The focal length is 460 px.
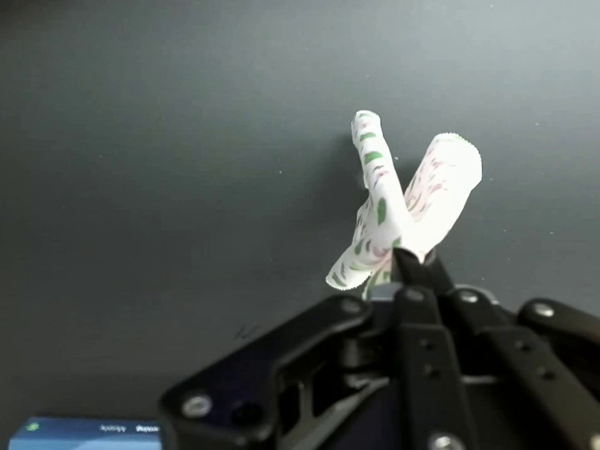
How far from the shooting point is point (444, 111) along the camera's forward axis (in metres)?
0.455

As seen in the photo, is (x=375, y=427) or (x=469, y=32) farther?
(x=469, y=32)

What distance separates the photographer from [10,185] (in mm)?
516

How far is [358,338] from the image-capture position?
11.8 cm

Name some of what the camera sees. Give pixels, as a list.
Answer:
- cloth (391,207)

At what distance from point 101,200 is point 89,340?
0.543 feet

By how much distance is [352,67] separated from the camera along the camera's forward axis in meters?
0.455

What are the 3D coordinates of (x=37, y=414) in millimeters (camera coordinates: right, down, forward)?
(-313, 228, 574)

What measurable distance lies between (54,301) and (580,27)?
62.5 centimetres

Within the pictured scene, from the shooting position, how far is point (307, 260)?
19.73 inches

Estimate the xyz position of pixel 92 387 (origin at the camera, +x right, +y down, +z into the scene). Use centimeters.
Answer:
(-24.4, 19.2, 56.0)

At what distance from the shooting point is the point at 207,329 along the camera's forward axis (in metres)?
0.531

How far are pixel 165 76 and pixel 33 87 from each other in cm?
13.8

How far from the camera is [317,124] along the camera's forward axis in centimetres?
47.0

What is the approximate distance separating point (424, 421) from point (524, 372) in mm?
28

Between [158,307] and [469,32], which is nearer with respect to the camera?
[469,32]

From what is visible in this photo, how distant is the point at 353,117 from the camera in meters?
0.465
